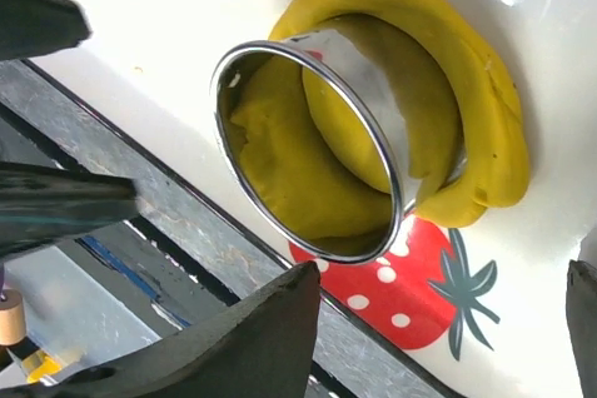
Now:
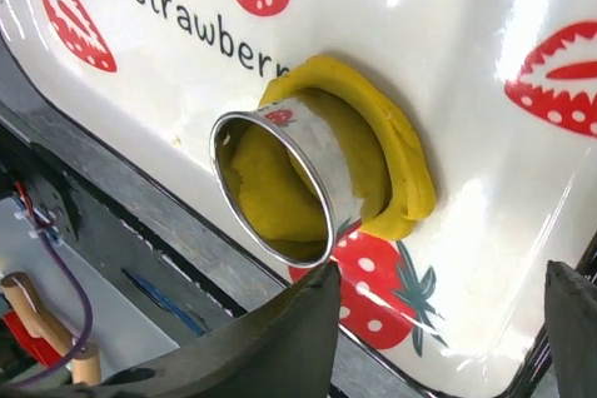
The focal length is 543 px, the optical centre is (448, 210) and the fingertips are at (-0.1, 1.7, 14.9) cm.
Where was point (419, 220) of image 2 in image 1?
[498, 208]
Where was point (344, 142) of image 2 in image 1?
[409, 95]
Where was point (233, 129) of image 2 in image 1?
[244, 66]
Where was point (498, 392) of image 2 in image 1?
out of view
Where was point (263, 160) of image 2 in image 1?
[275, 111]
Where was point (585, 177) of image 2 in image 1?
out of view
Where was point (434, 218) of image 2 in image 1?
[522, 207]
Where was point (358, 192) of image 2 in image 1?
[418, 165]
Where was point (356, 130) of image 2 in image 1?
[426, 80]
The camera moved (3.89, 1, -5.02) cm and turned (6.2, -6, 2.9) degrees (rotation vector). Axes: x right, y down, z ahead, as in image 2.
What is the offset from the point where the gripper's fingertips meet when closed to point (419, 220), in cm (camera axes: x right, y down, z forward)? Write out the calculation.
Match in image 1: (498, 208)
Lens distortion: small
Without the rotation = (498, 208) rotated by (-6.2, 6, -2.9) degrees = (558, 263)
Parallax in x = 558 - 419 = 139 px
Pixels from centre = 558 - 448 = 110 px
Depth = (focal length * move right - pixels from centre * move ahead) / parallax = (543 * 3.89 - 110 * (-5.02)) / 139 = (2112.27 - (-552.2)) / 139 = 2664.47 / 139 = 19.2 cm
Right of the camera = (x - centre x) * depth / focal length = (419 - 448) * 19.2 / 543 = -1.0 cm
Down from the camera = (y - centre y) * depth / focal length = (220 - 210) * 19.2 / 543 = 0.4 cm
From the fingertips = (right, down, depth) - fingertips = (-1.0, 0.4, 19.2) - (-0.1, 1.7, 14.9) = (-0.9, -1.3, 4.3) cm
Is that point where the fingertips would close? no
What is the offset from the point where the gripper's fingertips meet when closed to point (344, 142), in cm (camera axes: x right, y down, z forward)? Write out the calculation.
Match in image 1: (409, 95)
Lens distortion: small
Without the rotation = (409, 95) rotated by (-6.2, 6, -2.9) degrees = (462, 156)
Parallax in x = 462 - 344 = 118 px
Pixels from centre = 462 - 448 = 14 px
Depth = (focal length * move right - pixels from centre * move ahead) / parallax = (543 * 3.89 - 14 * (-5.02)) / 118 = (2112.27 - (-70.28)) / 118 = 2182.55 / 118 = 18.5 cm
Right of the camera = (x - centre x) * depth / focal length = (344 - 448) * 18.5 / 543 = -3.5 cm
Down from the camera = (y - centre y) * depth / focal length = (142 - 210) * 18.5 / 543 = -2.3 cm
From the fingertips = (right, down, depth) - fingertips = (-3.5, -2.3, 18.5) - (-0.1, 1.7, 14.9) = (-3.4, -4.0, 3.6) cm
Is that point where the fingertips would close? no
